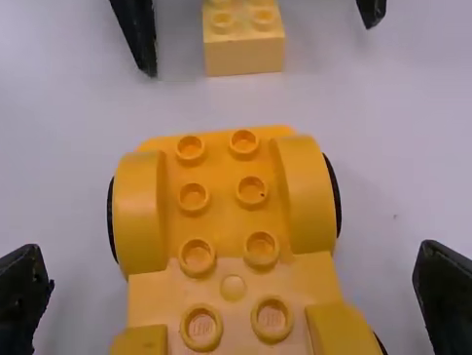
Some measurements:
Q: If we only count the gripper's forward direction, how far is the block at pixel (242, 23) from the fingertips? (Unit: centimetres) Leave out the unit.
A: 8
Q: In the image seen by the wrist camera, must the arm shift upward or downward to aim at the block at pixel (242, 23)?
A: up
